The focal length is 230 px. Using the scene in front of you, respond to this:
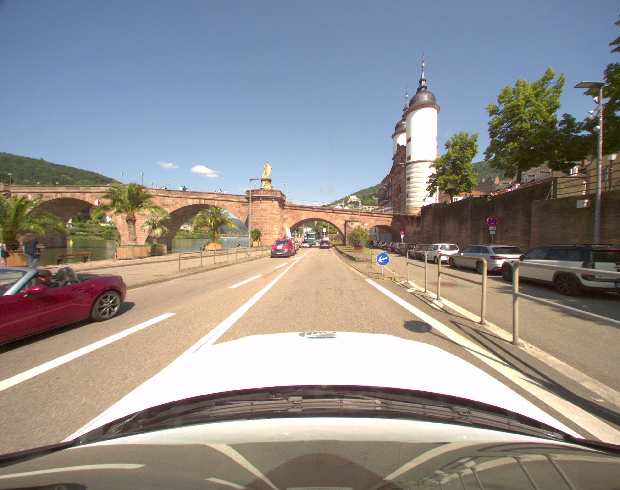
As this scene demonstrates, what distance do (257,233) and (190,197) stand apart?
685 inches

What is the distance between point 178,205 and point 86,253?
30.8 metres

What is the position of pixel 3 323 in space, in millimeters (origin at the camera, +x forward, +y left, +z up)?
(3326, 4454, -1132)

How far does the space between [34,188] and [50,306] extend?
6746cm

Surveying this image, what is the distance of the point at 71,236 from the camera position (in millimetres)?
14424

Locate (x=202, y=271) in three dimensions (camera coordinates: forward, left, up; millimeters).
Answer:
(12730, 6119, -1528)

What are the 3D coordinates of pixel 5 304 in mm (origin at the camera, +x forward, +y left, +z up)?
(3367, 4482, -870)

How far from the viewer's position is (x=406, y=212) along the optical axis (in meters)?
40.7

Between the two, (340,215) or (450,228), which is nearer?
(450,228)

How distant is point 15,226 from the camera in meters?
13.0

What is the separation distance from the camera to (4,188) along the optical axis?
150 ft

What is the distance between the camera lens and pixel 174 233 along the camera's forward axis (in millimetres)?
52906

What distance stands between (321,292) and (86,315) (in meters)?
5.30

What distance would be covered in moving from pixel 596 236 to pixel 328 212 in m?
35.6

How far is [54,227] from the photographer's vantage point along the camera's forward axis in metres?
14.0

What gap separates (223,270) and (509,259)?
13701mm

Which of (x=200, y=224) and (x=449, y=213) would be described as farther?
(x=200, y=224)

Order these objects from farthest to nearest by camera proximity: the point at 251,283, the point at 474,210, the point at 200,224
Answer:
the point at 200,224
the point at 474,210
the point at 251,283

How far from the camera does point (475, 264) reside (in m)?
11.7

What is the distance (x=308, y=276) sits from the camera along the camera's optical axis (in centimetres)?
1053

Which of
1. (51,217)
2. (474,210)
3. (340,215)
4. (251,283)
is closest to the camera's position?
(251,283)

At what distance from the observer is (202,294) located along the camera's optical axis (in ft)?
23.2

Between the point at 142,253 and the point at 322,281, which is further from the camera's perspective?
the point at 142,253
